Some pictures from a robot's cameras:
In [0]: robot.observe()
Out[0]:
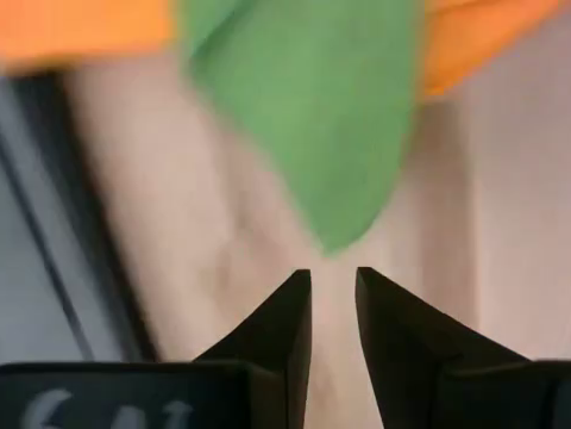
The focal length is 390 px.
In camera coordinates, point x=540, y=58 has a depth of 15 centimeters.
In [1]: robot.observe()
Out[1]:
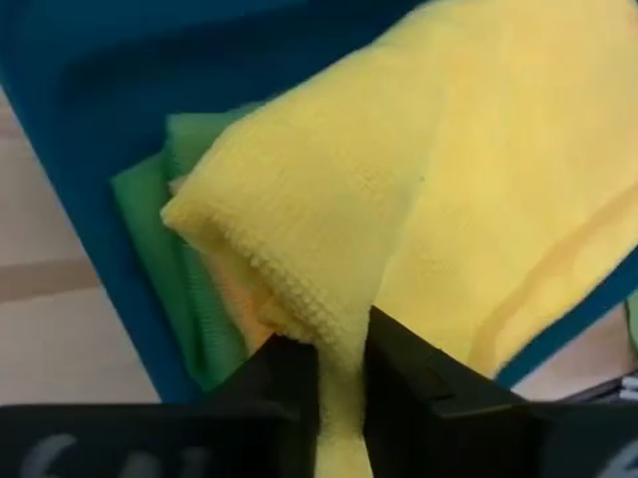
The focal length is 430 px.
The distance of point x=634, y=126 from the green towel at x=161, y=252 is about 19 centimeters.
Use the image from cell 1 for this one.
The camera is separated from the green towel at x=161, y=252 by 16 centimeters.
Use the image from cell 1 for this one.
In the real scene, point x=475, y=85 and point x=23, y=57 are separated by 15 centimeters, point to point.
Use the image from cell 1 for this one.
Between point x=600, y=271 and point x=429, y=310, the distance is 8 centimeters.
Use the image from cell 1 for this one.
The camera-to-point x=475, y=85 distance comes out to 14 centimeters.
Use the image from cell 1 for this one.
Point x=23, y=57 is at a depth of 14 centimeters.
